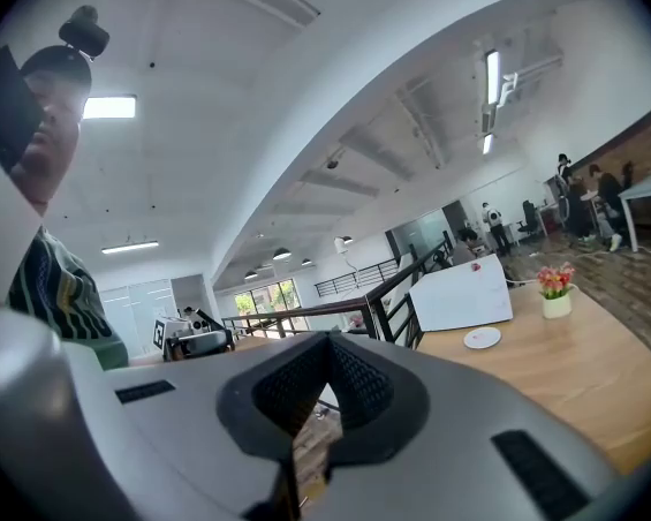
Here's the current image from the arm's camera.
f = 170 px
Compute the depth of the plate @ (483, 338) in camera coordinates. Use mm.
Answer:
Close to 520 mm.
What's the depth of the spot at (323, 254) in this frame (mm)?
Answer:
Depth: 8264 mm.
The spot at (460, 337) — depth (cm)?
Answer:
The spot at (460, 337) sits about 63.3 cm away.
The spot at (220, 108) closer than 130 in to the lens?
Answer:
Yes.
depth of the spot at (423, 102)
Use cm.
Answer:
I'd estimate 211.9 cm.
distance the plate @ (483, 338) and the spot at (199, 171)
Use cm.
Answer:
About 412.2 cm apart.
